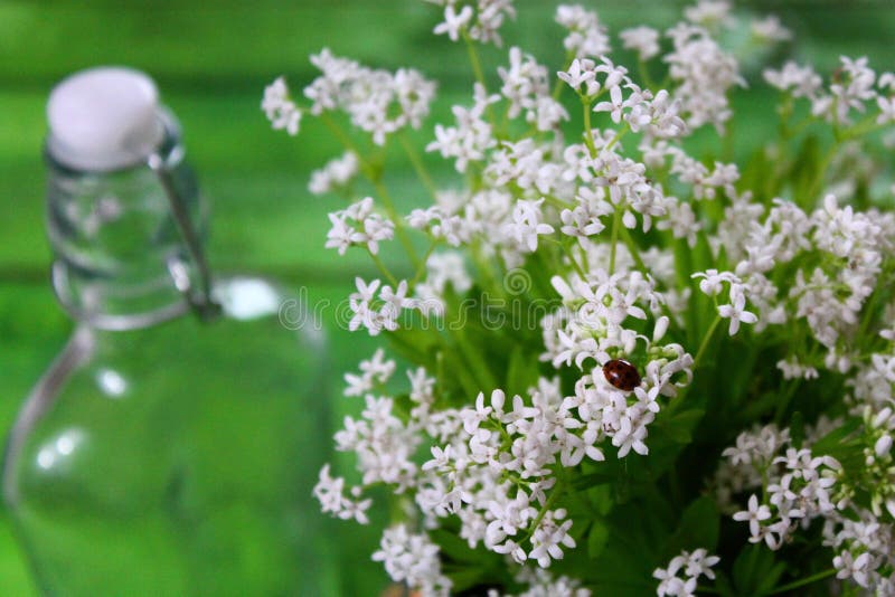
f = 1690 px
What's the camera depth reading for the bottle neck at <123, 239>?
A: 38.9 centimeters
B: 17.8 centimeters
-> A
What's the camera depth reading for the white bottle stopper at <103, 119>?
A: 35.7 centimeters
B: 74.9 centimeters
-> A
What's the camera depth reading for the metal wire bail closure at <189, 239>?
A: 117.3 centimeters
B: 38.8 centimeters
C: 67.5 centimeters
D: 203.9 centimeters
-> B
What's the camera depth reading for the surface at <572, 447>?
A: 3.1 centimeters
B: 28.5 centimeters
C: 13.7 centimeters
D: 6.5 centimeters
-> B
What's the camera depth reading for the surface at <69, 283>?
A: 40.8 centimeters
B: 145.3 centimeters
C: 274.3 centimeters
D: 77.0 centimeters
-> A
